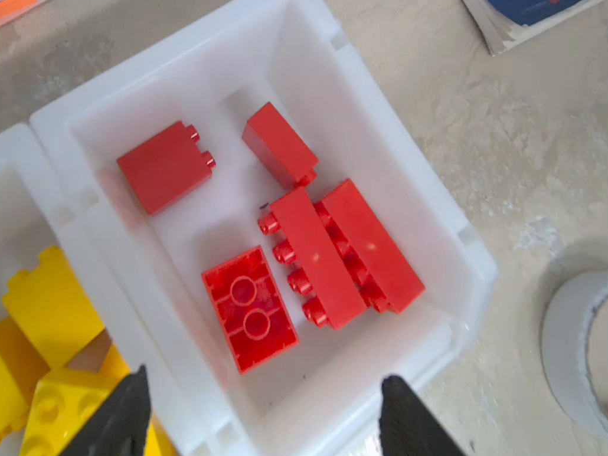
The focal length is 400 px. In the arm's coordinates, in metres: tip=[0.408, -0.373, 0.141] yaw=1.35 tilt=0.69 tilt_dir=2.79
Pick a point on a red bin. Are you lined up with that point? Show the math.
Red bin: pixel (332, 106)
Going straight down, the gripper lands at: (241, 334)
Gap right in the image: about 0.039 m
Gap up in the image: about 0.098 m
Image right, in the arm's axes = (cos(yaw), sin(yaw)) = (cos(1.35), sin(1.35)) = (0.219, 0.976)
Image up, in the arm's axes = (-sin(yaw), cos(yaw)) = (-0.976, 0.219)
Move = gap right * image right + gap up * image up = 0.039 * (0.219, 0.976) + 0.098 * (-0.976, 0.219) = (-0.087, 0.060) m
Goal = tip + move = (0.408, -0.373) + (-0.087, 0.060) = (0.321, -0.313) m
Length of the move = sqrt((-0.087)^2 + 0.060^2) = 0.106 m
Lined up (within 0.02 m)? 0.106 >= 0.02, so no
